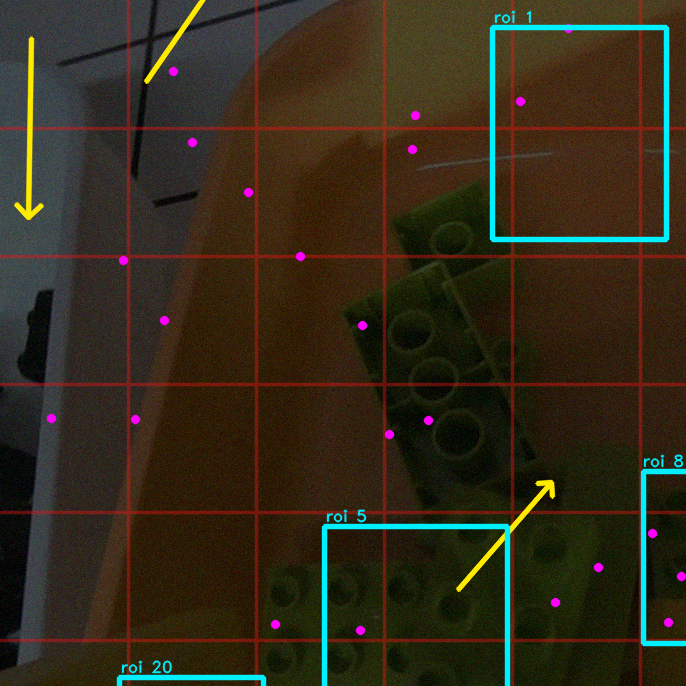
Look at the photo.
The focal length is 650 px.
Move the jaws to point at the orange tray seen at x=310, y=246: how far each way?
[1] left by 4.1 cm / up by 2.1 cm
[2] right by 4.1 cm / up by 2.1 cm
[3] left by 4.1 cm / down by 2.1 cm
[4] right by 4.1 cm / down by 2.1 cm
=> 1
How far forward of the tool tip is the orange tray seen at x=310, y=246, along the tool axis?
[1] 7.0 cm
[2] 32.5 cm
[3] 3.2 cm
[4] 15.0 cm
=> 4
